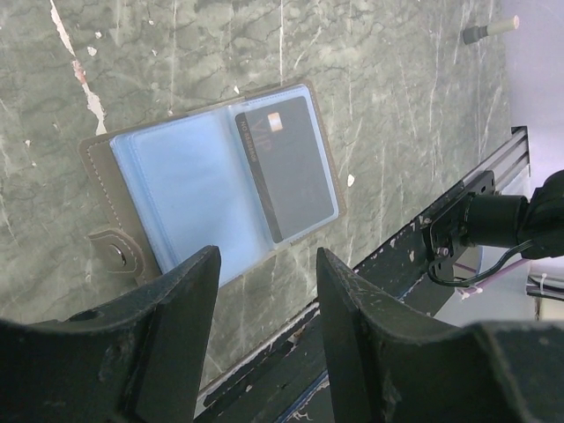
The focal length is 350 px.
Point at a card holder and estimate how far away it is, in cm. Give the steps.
Location: (233, 175)
Edge pixels: (188, 114), (232, 278)
Size in pixels = √((232 - 188)² + (278 - 114)²) = 170 px
Actual size ≈ 9.6 cm
Depth = focal length · actual size / size in pixels = 350 · 9.6 / 170 = 19.8 cm
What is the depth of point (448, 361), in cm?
4.0
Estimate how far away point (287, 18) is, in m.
0.239
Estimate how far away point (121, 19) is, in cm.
16.9
